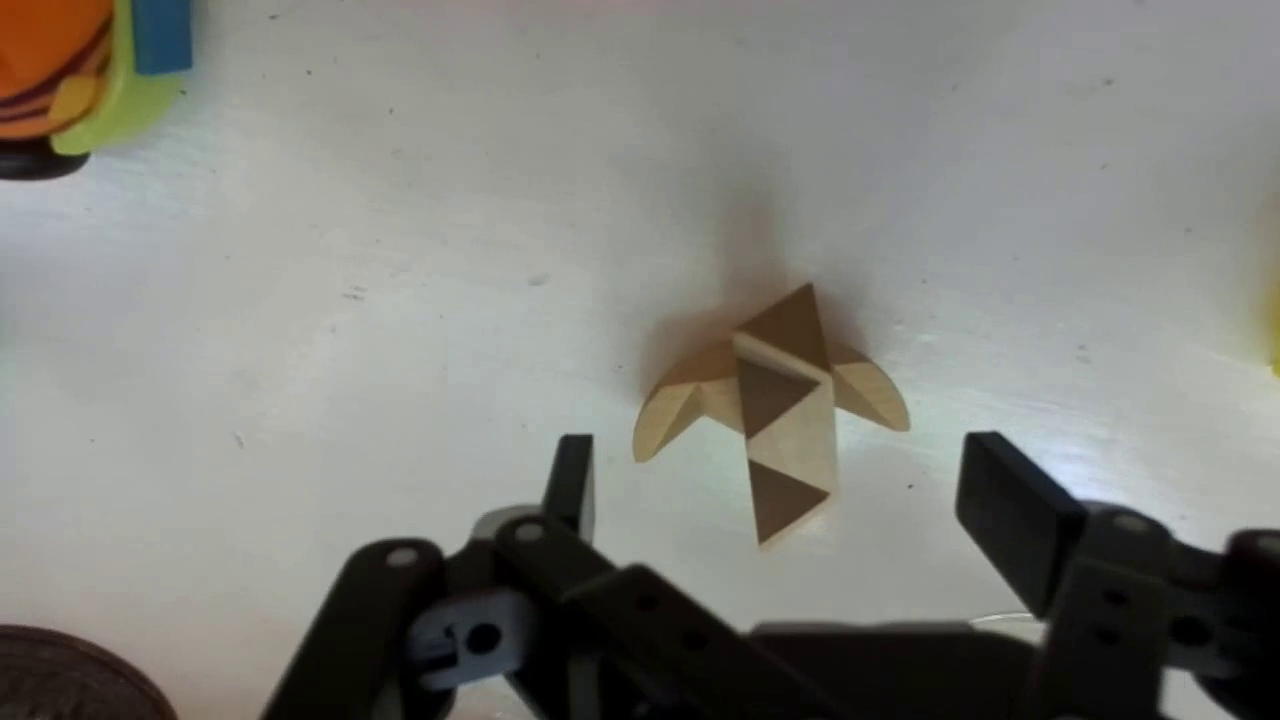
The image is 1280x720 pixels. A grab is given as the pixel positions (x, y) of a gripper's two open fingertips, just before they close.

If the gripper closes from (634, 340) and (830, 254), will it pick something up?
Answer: No

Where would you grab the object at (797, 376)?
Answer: [[688, 400], [863, 395]]

